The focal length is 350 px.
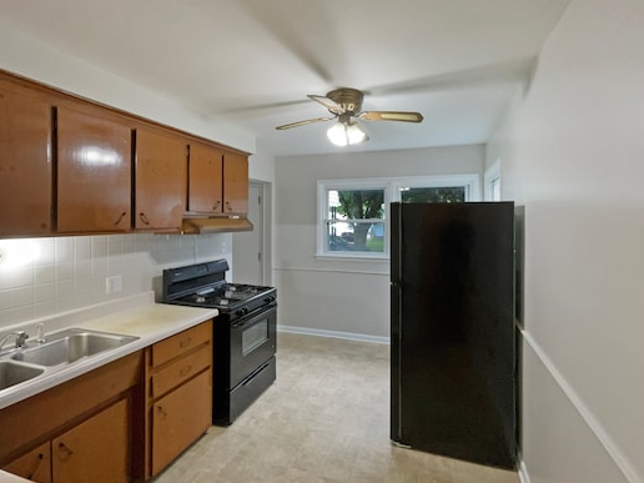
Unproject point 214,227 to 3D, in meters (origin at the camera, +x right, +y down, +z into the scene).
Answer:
(-0.89, -0.12, 2.89)

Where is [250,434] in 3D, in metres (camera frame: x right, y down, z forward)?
(-0.53, 1.42, 2.63)

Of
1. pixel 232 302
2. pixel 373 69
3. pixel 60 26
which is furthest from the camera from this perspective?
pixel 232 302

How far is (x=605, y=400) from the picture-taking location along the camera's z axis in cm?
110

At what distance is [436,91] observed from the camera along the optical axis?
2363 millimetres

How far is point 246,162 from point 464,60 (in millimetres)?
2350

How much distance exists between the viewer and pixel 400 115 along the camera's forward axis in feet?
7.34

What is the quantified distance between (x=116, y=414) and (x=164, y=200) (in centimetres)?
137

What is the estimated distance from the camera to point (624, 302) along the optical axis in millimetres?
995

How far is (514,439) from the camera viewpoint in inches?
89.8

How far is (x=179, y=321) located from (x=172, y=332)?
138 mm

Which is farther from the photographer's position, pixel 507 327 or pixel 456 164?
pixel 456 164

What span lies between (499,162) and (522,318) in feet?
4.77

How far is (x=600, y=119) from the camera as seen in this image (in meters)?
1.11

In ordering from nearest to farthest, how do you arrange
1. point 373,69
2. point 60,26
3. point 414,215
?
point 60,26 → point 373,69 → point 414,215

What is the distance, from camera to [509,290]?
7.33 ft

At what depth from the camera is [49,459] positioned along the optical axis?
5.40 ft

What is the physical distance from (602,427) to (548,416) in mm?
640

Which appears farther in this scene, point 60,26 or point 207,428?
point 207,428

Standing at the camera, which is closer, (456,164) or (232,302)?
(232,302)

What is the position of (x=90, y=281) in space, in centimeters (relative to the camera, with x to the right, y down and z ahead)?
(-157, 26, 238)

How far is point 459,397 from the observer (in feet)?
7.72

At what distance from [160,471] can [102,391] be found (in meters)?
0.74
